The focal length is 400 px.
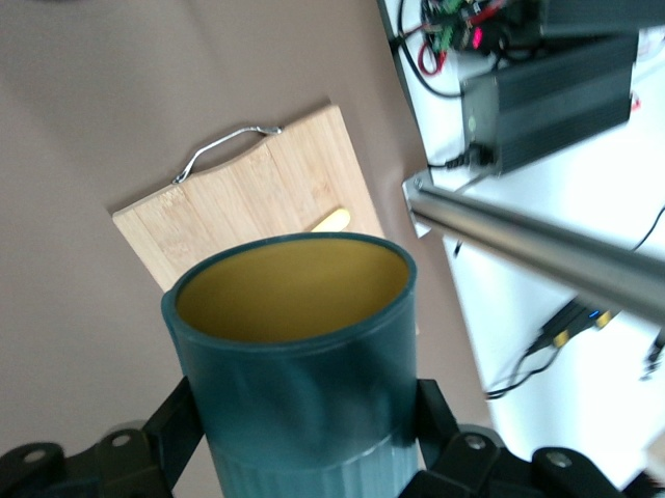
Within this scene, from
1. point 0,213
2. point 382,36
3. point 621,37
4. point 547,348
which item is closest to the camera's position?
point 0,213

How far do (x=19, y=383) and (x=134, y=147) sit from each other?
0.810ft

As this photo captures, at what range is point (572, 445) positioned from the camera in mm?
963

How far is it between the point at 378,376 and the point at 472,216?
0.33 metres

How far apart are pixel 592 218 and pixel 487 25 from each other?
0.43m

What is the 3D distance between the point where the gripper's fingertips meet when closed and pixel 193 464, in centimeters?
41.7

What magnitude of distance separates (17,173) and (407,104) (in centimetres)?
37.6

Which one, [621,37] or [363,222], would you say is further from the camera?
[621,37]

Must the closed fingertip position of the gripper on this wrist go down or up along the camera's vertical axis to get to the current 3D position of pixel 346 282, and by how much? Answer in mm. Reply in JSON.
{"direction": "up", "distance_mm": 51}

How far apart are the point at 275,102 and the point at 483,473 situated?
36.9cm

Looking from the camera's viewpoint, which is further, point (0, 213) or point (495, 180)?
point (495, 180)

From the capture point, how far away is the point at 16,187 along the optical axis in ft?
1.06

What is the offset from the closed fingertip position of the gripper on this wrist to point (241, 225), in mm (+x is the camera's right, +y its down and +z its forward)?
(-83, -90, 237)

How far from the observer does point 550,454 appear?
10.0 cm

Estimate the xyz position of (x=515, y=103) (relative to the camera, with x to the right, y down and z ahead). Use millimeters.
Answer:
(207, -173, 460)

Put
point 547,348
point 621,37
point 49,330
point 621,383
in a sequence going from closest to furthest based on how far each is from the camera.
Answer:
point 49,330 < point 621,37 < point 547,348 < point 621,383

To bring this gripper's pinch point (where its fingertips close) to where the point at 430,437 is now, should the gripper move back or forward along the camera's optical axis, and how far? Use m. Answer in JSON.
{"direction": "back", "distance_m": 0.038}

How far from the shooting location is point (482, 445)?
0.11 metres

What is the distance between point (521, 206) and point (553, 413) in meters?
0.53

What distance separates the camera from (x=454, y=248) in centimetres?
56.8

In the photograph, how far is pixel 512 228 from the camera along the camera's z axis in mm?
363

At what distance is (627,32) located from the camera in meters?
0.50

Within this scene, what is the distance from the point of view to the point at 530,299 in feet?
2.28

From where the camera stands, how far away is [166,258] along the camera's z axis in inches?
14.98

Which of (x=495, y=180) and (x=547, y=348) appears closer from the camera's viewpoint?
(x=495, y=180)

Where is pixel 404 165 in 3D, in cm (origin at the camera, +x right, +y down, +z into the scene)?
(8.1, -10.4, 47.4)

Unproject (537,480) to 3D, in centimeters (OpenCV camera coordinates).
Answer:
(4.9, 5.6, 9.8)
